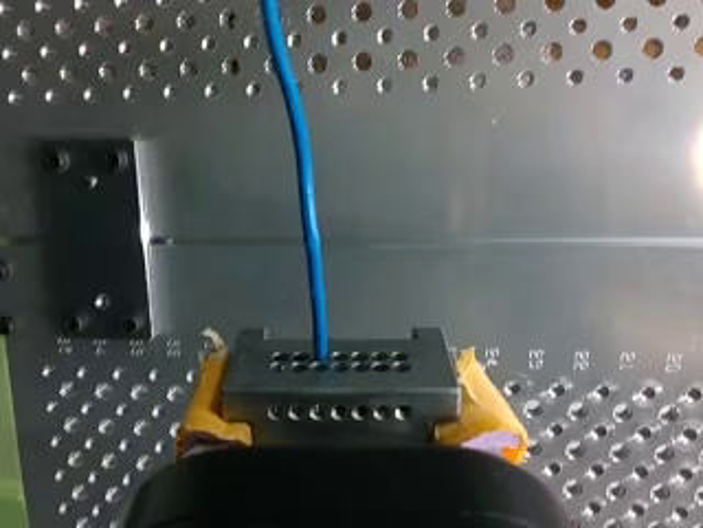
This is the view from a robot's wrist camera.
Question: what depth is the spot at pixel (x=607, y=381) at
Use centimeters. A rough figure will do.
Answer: About 31 cm.

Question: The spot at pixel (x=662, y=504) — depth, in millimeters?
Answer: About 320 mm.

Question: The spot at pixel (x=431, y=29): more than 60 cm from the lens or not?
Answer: No.

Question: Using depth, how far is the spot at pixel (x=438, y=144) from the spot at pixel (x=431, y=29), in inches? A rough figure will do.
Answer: About 2 in.

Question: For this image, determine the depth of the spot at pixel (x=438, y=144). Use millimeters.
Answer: About 299 mm.

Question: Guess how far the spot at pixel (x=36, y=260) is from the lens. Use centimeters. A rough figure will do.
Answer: About 34 cm.

